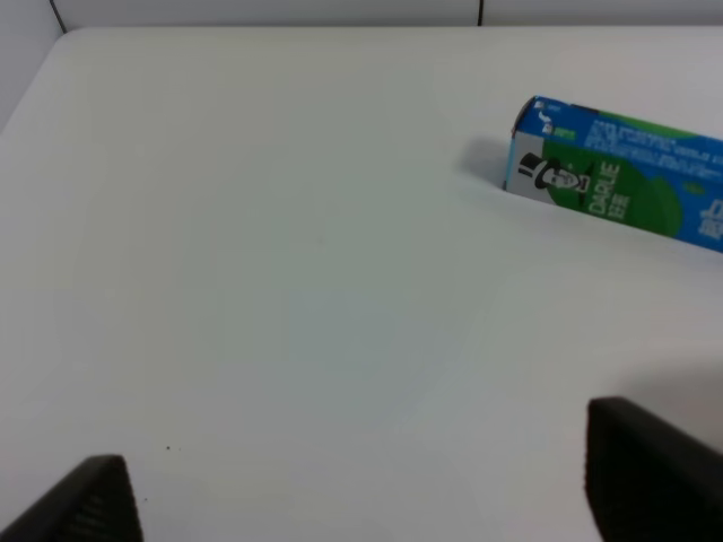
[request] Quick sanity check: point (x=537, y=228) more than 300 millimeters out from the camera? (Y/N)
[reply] Y
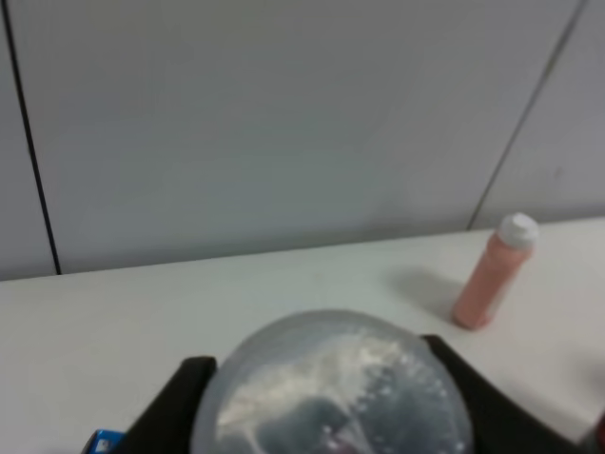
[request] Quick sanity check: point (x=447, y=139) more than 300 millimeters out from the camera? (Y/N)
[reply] Y
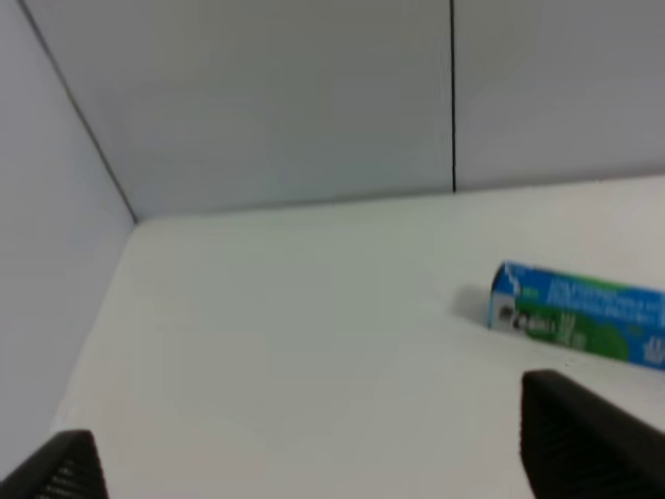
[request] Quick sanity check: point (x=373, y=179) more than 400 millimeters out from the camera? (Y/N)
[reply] Y
